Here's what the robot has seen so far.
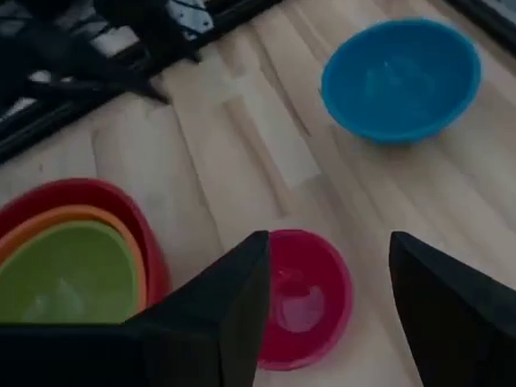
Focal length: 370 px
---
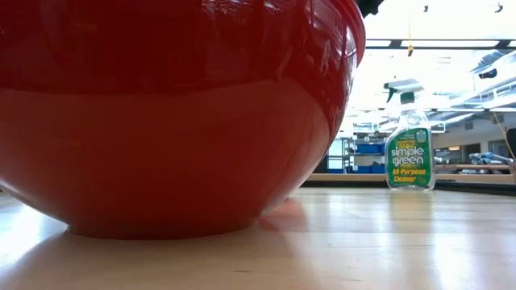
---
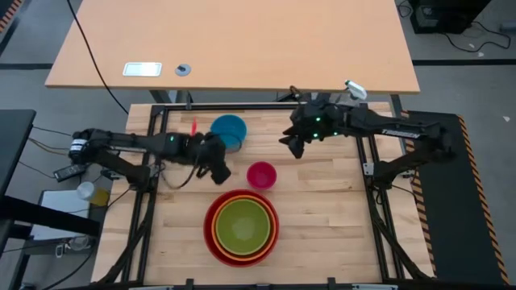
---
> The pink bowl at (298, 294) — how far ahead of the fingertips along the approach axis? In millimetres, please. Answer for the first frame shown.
The remaining forward travel before the fingers are even with the pink bowl at (298, 294) is 202 millimeters.
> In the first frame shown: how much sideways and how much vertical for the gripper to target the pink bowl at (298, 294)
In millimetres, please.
Lining up the fingers on the pink bowl at (298, 294) means moving them 5 millimeters to the left and 174 millimeters down.
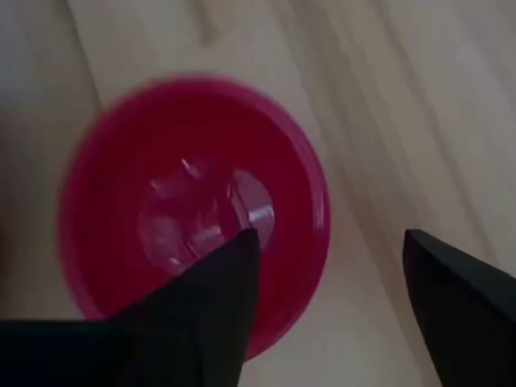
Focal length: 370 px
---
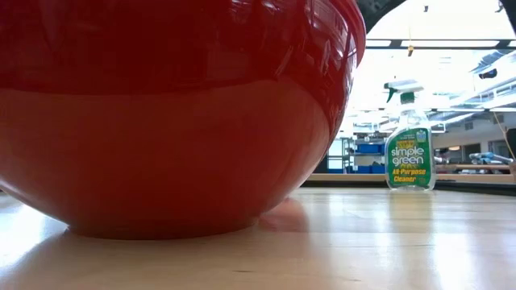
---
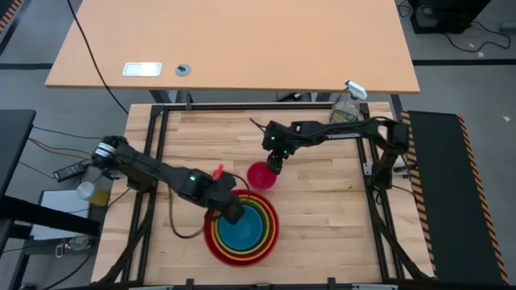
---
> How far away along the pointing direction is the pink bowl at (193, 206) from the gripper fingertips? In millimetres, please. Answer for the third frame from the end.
The fingertips would draw level with the pink bowl at (193, 206) after a forward move of 76 millimeters.
